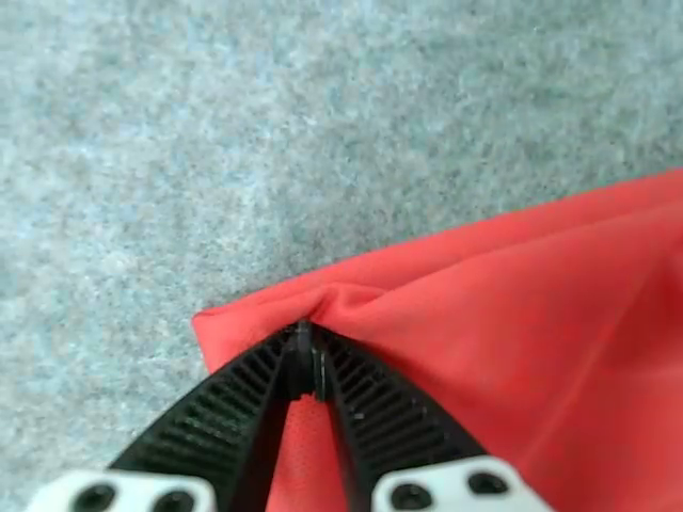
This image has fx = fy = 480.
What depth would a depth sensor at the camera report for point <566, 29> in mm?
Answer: 110 mm
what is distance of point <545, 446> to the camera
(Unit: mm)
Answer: 122 mm
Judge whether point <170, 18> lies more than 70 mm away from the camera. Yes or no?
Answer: yes
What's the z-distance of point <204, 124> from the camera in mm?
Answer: 112 mm
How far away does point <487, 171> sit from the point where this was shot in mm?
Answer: 116 mm
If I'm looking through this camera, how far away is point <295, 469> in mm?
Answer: 120 mm
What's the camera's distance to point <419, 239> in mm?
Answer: 117 mm
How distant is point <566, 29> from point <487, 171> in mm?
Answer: 35 mm
